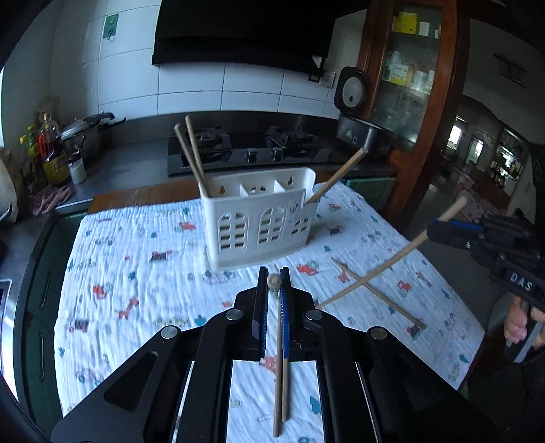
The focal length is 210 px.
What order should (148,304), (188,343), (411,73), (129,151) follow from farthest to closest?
(411,73)
(129,151)
(148,304)
(188,343)

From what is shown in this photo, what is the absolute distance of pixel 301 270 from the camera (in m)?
0.37

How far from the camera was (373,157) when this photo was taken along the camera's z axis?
100.8 centimetres

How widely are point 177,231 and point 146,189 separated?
8.92 inches

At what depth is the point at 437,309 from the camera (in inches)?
12.18

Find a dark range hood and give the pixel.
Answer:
[238,30]

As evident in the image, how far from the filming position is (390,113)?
104.9 centimetres

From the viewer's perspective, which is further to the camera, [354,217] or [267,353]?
[354,217]

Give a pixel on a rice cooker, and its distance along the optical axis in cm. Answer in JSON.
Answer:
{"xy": [354, 112], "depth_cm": 111.4}

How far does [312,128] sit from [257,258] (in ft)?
3.68

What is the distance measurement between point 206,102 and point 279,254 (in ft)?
3.02

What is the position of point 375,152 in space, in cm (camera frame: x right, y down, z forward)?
(53.6, -36.3, 98.8)

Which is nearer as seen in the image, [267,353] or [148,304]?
[267,353]

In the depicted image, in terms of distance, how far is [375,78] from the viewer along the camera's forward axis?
1001 mm

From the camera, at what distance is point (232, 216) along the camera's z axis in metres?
0.29

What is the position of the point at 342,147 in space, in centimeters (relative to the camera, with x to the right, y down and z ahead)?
(38.6, -41.7, 110.9)

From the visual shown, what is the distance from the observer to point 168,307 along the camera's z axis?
0.885 ft

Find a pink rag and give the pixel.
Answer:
[51,201]

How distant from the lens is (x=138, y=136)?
2.694 feet

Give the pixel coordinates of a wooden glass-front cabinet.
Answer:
[408,68]

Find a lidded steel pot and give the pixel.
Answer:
(85, 131)

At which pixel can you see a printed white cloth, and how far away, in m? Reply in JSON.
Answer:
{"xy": [143, 272], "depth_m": 0.306}

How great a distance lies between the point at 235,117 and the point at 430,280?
1090 mm
